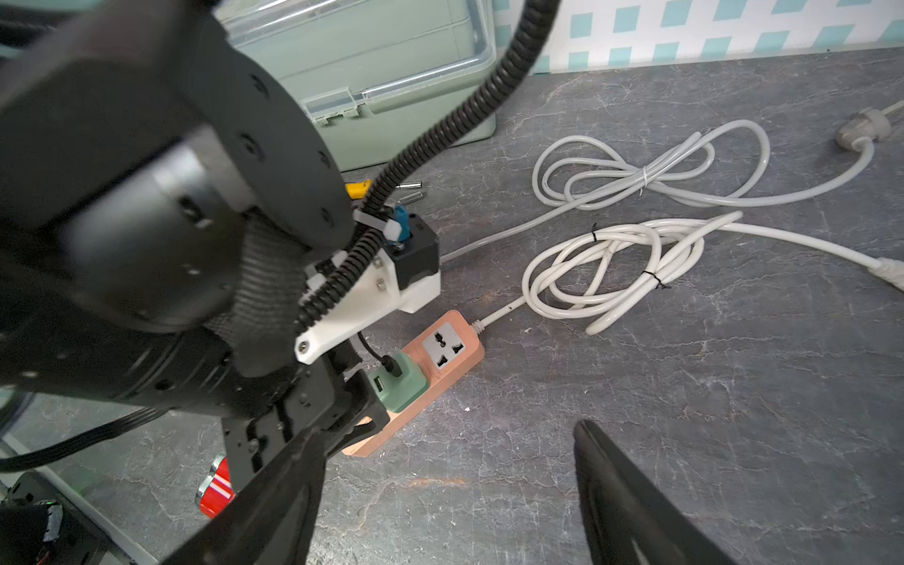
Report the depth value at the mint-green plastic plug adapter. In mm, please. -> Approximately 277 mm.
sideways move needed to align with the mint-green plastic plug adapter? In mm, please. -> Left by 41 mm.
